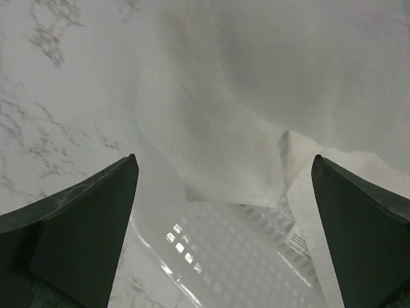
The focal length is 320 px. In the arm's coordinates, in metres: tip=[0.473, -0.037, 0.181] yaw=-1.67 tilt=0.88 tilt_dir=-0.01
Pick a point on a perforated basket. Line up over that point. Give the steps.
Perforated basket: at (228, 257)
Spot straight below the gripper: (242, 142)
Gap right in the image ≈ -0.014 m
Gap up in the image ≈ -0.120 m
Image right, in the arm's axes = (cos(yaw), sin(yaw)) = (cos(-1.67), sin(-1.67)) = (-0.099, -0.995)
Image up, in the arm's axes = (-sin(yaw), cos(yaw)) = (0.995, -0.099)
Move = gap right × image right + gap up × image up = -0.014 × (-0.099, -0.995) + (-0.120) × (0.995, -0.099) = (-0.118, 0.026) m
New position = tip + move = (0.473, -0.037) + (-0.118, 0.026) = (0.355, -0.011) m
Distance to move = √((-0.118)² + 0.026²) = 0.121 m
Already lined up (within 0.02 m)? 0.121 ≥ 0.02, so no
